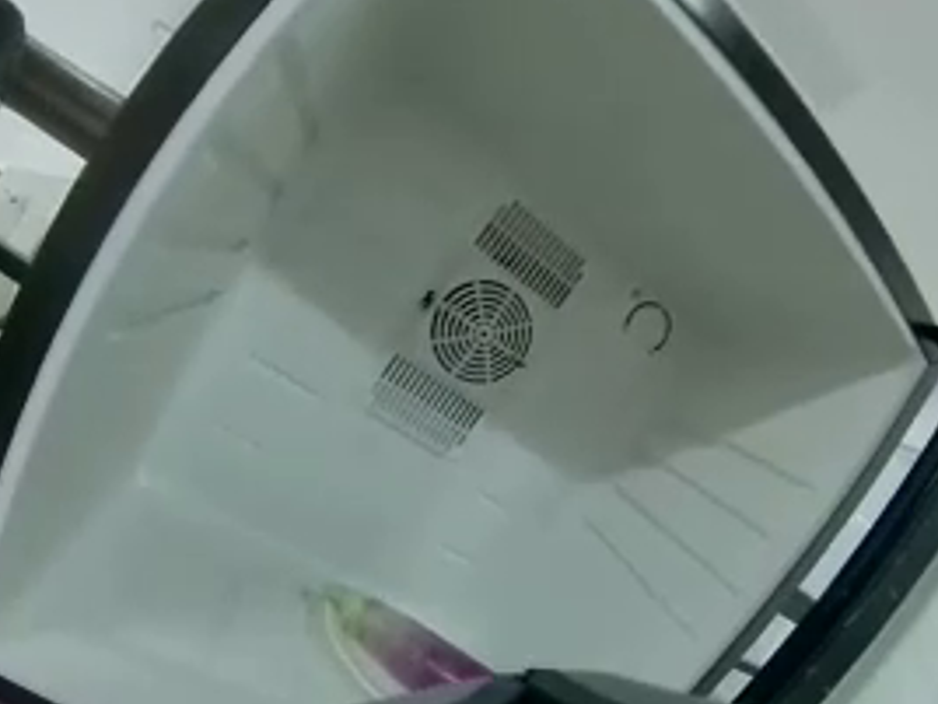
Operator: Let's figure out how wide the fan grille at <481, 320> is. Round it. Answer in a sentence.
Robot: I'd say 8 centimeters.
